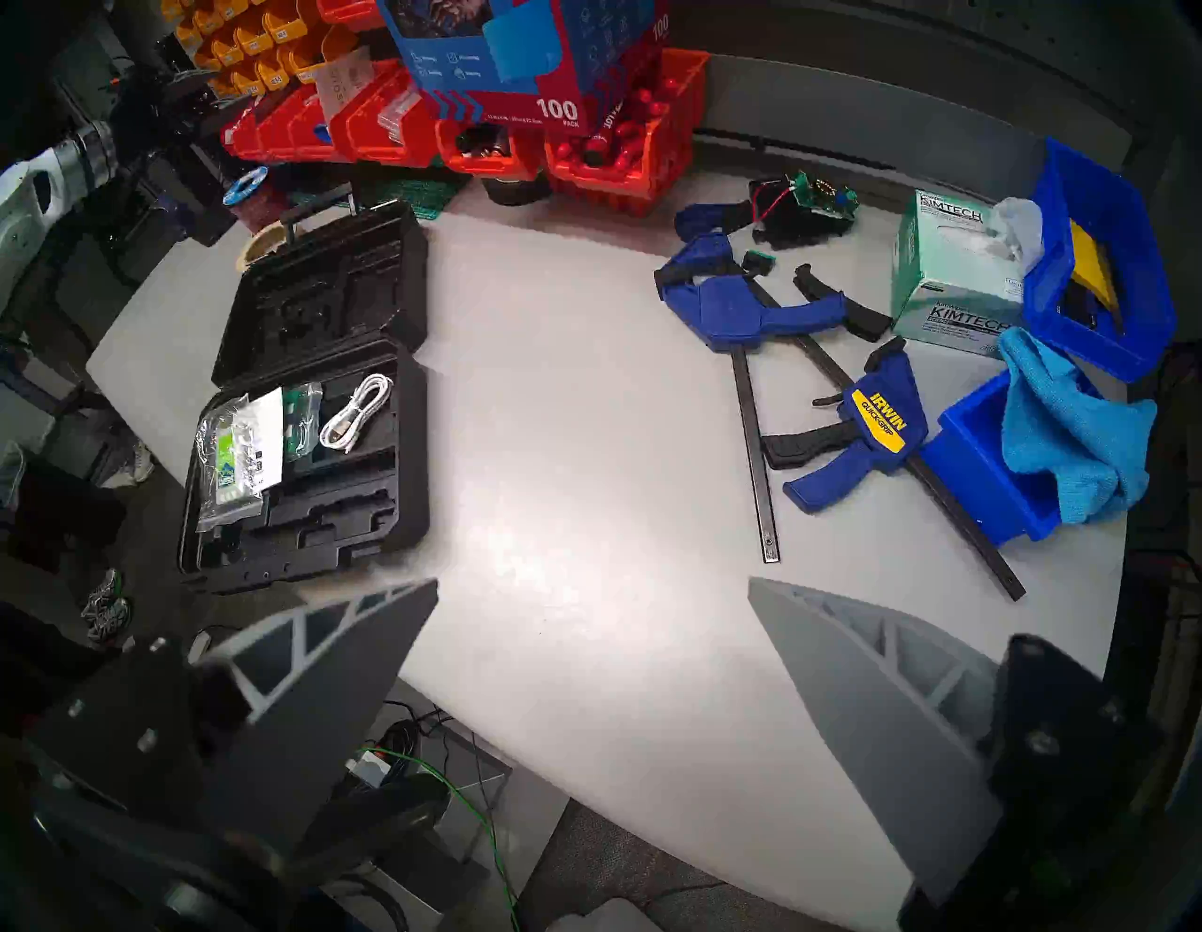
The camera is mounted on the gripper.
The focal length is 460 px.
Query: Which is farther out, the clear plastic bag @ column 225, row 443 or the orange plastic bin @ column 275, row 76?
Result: orange plastic bin
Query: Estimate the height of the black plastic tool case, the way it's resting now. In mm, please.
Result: 55
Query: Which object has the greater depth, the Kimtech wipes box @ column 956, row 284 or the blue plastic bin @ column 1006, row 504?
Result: Kimtech wipes box
